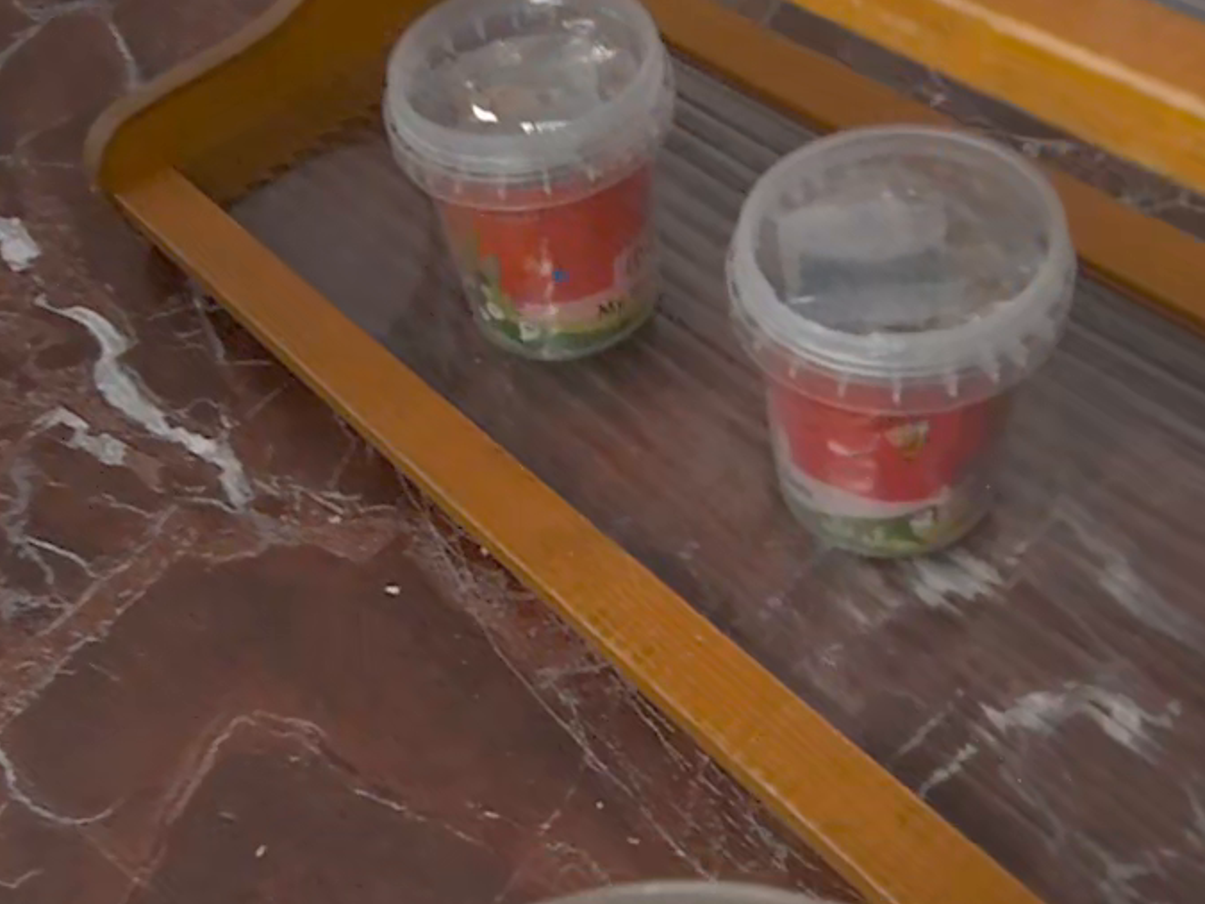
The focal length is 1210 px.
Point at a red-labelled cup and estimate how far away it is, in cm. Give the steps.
Position in the image: (907, 268)
Edges: (763, 374), (1070, 293)
Span in pixels = √((1070 - 763)² + (374 - 293)²) = 318 px
Actual span ≈ 6.1 cm
Distance = focal length · actual span / span in pixels = 1210 · 6.1 / 318 = 23.2 cm
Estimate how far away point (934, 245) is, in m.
0.25
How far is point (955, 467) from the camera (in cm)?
26.2
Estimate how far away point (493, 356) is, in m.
0.35
